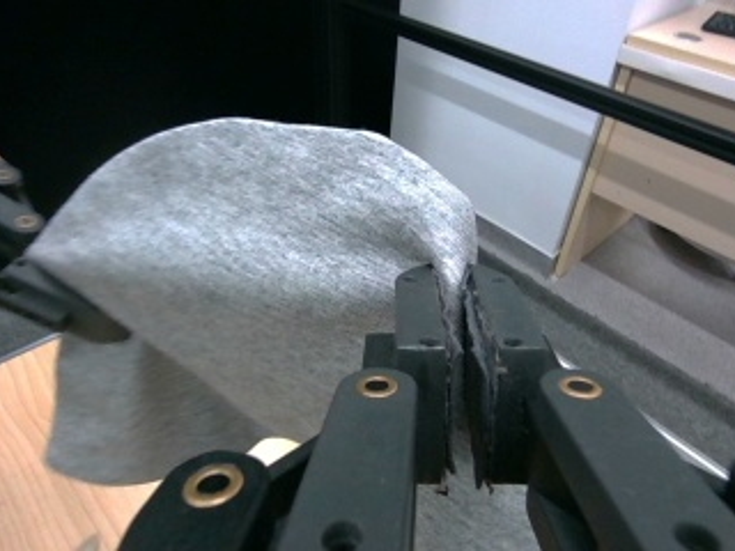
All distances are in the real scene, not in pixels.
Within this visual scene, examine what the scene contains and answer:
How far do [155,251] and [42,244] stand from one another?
48 mm

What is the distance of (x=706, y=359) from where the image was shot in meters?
1.28

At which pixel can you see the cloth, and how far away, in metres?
(256, 285), 0.144 metres

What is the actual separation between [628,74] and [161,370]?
121.4cm

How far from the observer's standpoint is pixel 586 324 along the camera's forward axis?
54.26 inches

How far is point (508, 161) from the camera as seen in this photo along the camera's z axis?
1.47 m

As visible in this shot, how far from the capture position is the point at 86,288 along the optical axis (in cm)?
17.5

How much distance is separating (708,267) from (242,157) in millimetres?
1835

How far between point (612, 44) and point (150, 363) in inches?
47.12

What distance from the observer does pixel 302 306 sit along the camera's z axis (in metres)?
0.14

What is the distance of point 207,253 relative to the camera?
151mm

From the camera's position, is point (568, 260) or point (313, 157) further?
point (568, 260)

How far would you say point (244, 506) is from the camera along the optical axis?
52mm

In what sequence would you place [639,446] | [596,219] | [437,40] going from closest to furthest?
1. [639,446]
2. [437,40]
3. [596,219]

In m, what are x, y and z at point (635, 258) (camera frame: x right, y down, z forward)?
(0.895, -0.058, 1.597)

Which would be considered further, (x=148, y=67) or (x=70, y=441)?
(x=148, y=67)

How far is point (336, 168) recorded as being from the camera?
0.13m

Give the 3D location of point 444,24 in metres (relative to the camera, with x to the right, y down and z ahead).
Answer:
(0.216, -0.700, 1.370)
